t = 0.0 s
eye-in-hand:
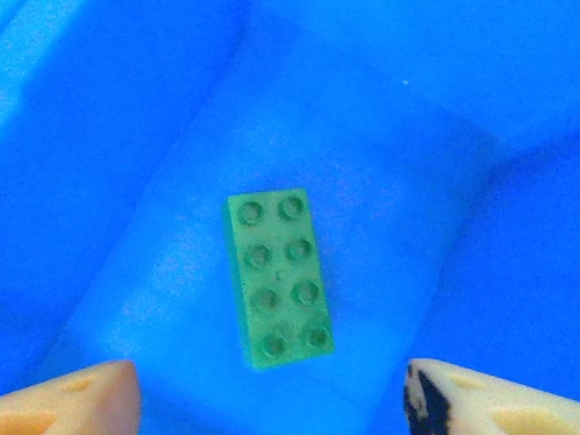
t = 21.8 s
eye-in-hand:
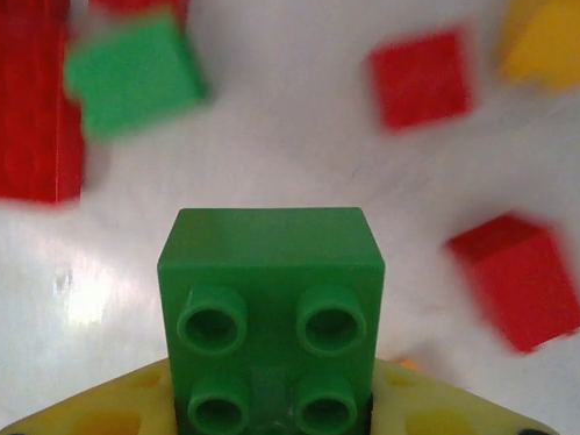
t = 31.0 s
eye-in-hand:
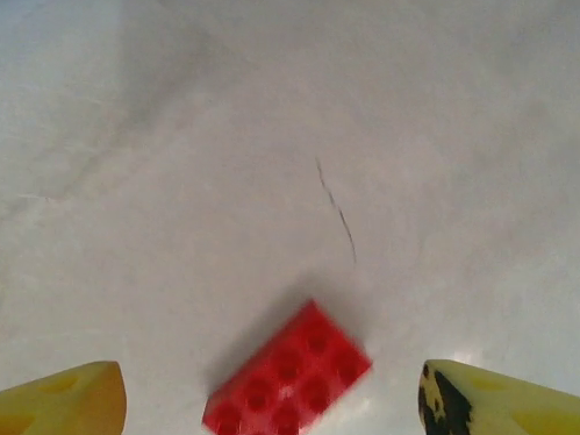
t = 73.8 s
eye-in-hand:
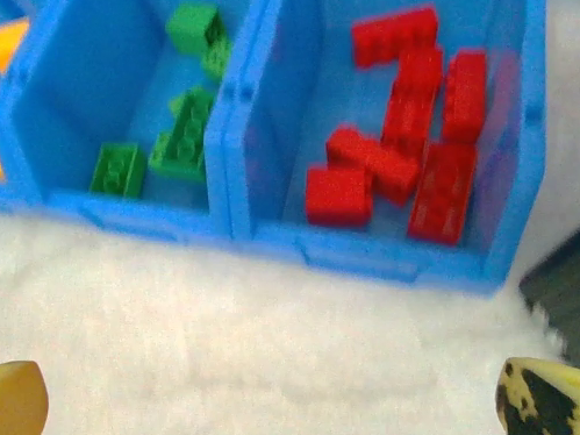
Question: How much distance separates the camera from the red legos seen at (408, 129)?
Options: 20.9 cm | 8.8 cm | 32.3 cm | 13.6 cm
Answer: 32.3 cm

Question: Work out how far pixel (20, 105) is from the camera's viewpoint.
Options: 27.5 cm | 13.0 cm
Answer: 27.5 cm

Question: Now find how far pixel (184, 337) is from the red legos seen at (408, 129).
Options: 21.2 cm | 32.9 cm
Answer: 21.2 cm

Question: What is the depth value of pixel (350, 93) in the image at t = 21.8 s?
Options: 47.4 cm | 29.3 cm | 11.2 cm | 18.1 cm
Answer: 18.1 cm

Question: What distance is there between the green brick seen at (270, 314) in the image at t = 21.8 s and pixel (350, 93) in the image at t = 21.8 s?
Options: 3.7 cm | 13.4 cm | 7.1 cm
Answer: 13.4 cm

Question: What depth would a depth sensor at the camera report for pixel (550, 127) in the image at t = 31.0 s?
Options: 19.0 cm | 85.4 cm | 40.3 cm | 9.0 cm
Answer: 19.0 cm

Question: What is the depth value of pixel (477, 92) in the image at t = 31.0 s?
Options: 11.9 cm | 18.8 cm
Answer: 18.8 cm

